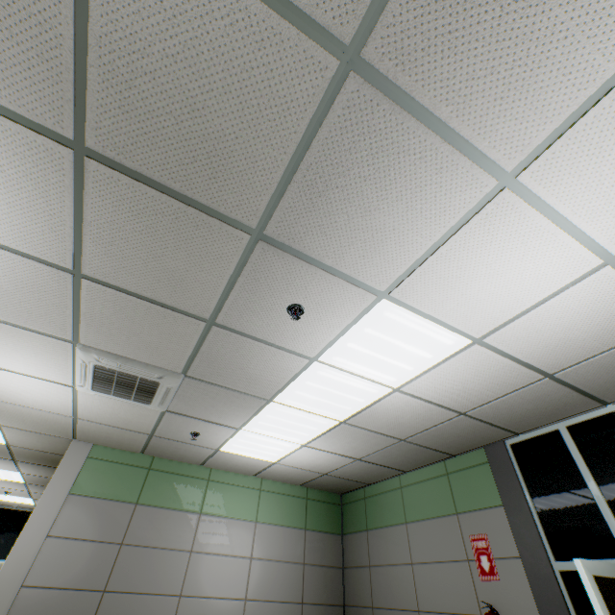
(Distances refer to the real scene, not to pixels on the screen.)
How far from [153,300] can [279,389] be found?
1.63m

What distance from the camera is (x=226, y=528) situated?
514cm

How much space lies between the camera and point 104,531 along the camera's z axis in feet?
14.4

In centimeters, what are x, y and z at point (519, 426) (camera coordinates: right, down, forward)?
(256, 144, 372)

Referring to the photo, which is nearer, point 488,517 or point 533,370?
point 533,370

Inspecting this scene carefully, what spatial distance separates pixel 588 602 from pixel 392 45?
476 cm

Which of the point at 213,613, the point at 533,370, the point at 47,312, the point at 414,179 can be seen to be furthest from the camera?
the point at 213,613

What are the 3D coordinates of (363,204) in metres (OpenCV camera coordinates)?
(0.32, -0.59, 1.75)

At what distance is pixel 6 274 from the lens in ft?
7.48

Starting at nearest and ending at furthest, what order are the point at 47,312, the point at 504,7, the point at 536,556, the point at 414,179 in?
1. the point at 504,7
2. the point at 414,179
3. the point at 47,312
4. the point at 536,556

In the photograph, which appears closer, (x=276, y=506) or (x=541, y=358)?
(x=541, y=358)

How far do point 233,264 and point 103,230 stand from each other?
0.83m

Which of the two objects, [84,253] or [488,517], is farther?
[488,517]

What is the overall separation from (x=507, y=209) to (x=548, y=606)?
400 cm

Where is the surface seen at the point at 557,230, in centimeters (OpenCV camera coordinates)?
(147, -45, 181)

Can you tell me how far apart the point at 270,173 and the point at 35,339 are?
9.33ft

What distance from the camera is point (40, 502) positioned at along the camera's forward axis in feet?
13.9

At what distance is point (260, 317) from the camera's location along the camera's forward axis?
250 cm

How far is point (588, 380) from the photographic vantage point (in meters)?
2.93

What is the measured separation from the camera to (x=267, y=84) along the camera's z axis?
4.46 ft

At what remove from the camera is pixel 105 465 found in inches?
190

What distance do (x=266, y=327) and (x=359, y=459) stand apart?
3.44m

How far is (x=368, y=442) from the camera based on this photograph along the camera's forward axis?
432 cm
